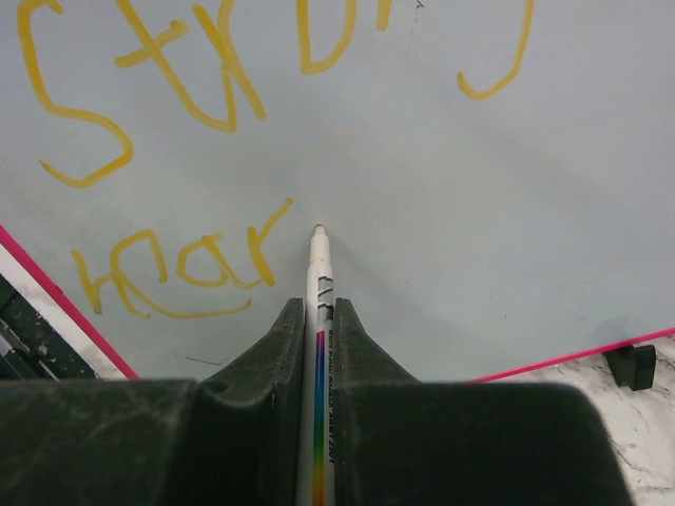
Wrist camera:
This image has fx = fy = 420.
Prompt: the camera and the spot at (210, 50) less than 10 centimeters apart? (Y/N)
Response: N

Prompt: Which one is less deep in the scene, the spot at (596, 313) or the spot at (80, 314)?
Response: spot at (80, 314)

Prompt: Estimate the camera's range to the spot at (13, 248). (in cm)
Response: 17.0

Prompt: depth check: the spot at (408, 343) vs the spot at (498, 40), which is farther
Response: spot at (408, 343)

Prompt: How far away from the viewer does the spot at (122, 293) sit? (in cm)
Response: 19.1

